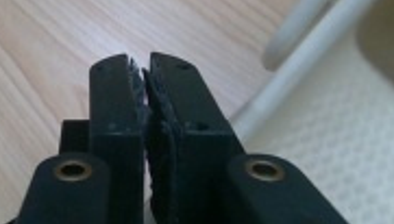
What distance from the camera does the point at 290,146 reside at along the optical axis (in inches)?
6.44

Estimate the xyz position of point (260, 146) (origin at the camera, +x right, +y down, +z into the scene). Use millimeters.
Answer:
(19, 11, 163)

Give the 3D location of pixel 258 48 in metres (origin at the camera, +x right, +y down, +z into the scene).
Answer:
(0.021, -0.023, 0.181)

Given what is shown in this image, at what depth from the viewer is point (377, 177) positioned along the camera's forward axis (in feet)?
0.522

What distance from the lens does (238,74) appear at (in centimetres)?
17.6

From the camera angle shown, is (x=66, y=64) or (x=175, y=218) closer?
(x=175, y=218)

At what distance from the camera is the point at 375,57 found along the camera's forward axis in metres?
0.177

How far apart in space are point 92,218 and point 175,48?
126 mm

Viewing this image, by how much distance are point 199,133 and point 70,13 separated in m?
0.132

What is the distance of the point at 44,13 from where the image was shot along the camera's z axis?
0.630 ft

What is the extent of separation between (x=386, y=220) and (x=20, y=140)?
12.0 centimetres

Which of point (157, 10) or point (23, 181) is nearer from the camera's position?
point (23, 181)

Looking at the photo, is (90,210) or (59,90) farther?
(59,90)

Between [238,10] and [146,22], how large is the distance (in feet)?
0.118

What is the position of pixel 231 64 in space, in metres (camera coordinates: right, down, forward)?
(0.012, -0.018, 0.178)

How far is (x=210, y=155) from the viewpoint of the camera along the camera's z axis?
8.0cm

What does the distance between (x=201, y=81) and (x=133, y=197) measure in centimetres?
2.8

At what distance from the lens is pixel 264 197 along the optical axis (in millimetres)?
71

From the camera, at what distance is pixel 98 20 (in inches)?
7.45

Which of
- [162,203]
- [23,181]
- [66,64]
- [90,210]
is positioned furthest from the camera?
[66,64]

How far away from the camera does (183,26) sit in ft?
0.611

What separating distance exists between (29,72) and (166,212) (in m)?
0.115

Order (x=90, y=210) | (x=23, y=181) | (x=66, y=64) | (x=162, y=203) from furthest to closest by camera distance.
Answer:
(x=66, y=64) > (x=23, y=181) > (x=162, y=203) > (x=90, y=210)
